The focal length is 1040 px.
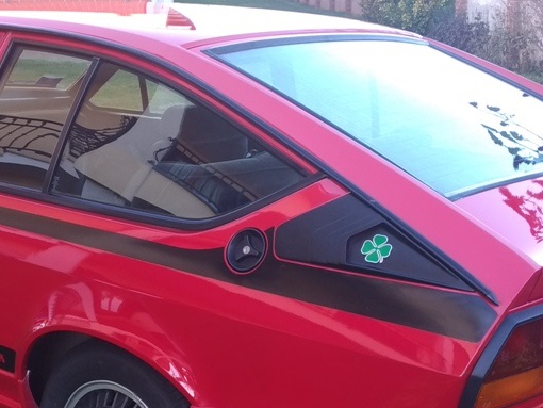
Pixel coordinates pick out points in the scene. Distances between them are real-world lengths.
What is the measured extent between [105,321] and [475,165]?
1.07 meters

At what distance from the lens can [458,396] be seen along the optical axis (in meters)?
2.25

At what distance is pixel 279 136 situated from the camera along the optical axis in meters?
2.65

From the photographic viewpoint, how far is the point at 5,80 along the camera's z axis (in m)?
3.32

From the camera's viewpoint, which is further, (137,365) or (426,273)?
(137,365)

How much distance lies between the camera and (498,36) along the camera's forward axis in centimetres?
1556

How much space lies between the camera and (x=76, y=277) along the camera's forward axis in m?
2.89

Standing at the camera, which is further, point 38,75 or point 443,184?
point 38,75

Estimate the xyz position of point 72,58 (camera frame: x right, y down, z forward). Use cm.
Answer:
(-61, -45, 321)

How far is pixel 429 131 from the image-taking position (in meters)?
2.99

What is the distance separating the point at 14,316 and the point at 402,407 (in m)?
1.32

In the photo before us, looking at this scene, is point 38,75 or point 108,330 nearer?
point 108,330

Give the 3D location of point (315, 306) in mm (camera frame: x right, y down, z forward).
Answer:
(102, 239, 2432)

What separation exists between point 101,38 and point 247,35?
44cm

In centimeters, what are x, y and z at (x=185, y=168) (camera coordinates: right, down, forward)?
(-23, -9, 280)

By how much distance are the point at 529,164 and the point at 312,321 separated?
86 centimetres

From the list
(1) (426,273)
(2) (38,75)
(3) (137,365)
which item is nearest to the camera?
(1) (426,273)

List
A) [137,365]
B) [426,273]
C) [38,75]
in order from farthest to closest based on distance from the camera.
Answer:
1. [38,75]
2. [137,365]
3. [426,273]

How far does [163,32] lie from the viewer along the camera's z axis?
3147 millimetres

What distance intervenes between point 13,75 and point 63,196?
544 millimetres

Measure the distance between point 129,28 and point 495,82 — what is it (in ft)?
4.11

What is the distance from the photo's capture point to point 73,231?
2.92 m

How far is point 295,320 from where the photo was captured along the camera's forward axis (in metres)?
2.45
